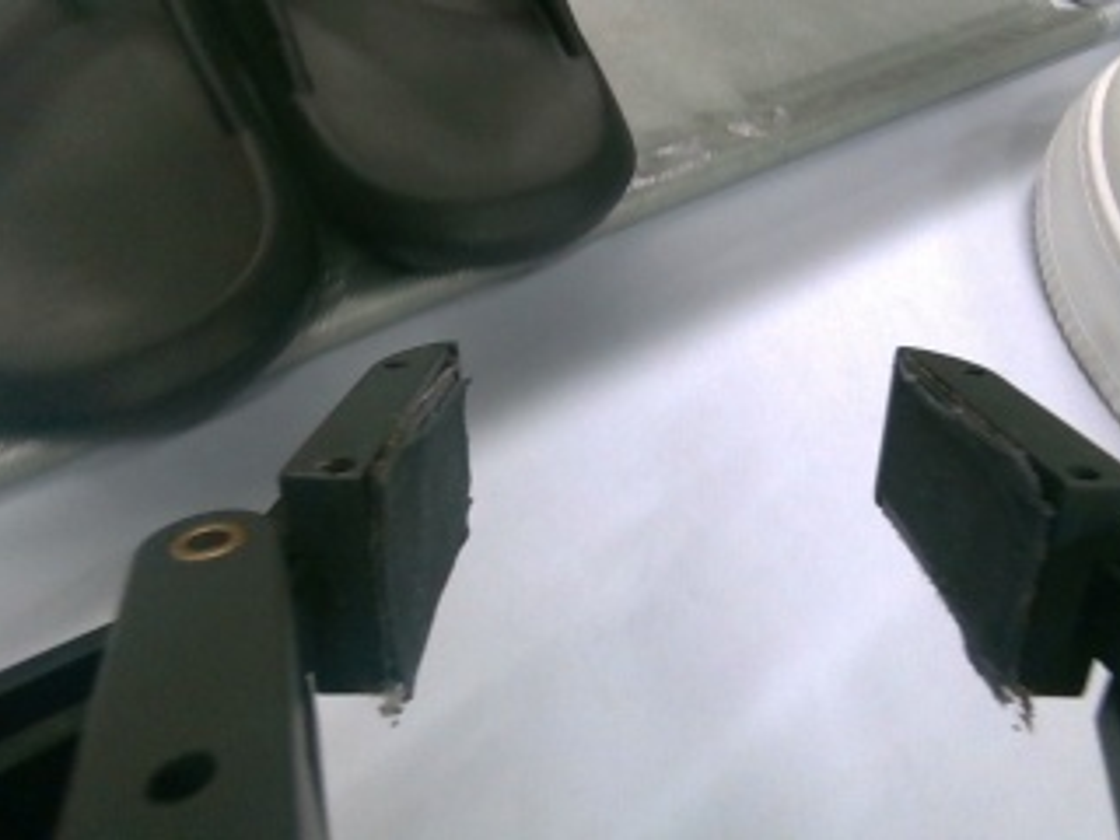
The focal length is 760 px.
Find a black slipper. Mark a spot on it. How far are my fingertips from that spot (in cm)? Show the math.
Where the fingertips would meet: at (694, 434), depth ≈ 11.2 cm
Black slipper: at (442, 103), depth ≈ 20.0 cm
Ahead = object depth − fingertip depth = 20.0 − 11.2 = 8.8 cm
Right of the fingertips ≈ -5.9 cm
Down from the fingertips ≈ -8.6 cm
Distance = √(ahead² + right² + down²) = √(8.8² + (-5.9)² + (-8.6)²) = 13.6 cm
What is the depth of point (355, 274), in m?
0.20
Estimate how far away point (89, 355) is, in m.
0.14
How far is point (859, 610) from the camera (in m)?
0.16
